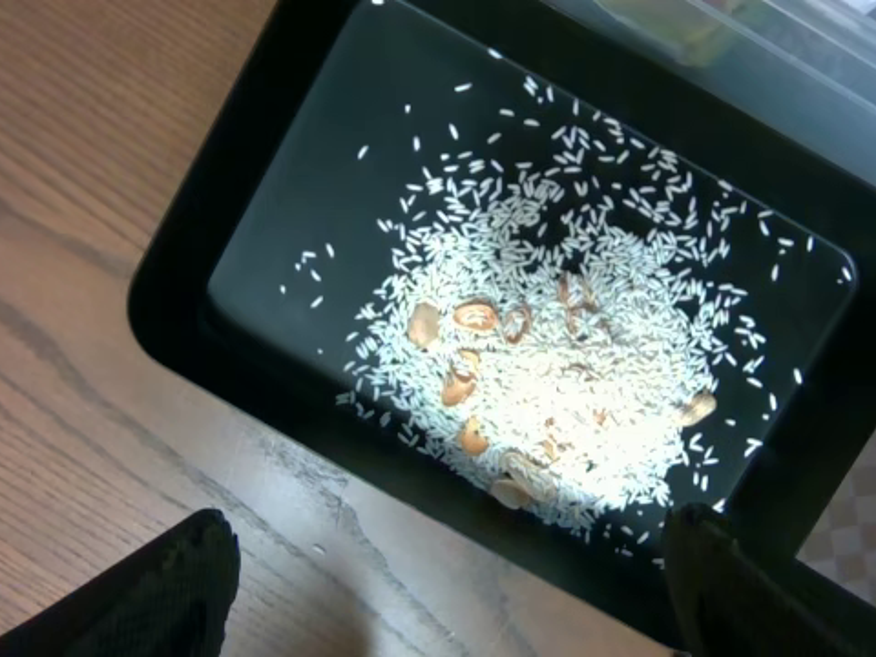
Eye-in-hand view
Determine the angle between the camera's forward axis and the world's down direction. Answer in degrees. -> ~5 deg
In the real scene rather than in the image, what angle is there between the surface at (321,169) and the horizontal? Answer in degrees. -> ~1 deg
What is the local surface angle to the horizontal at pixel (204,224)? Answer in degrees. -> ~84 deg
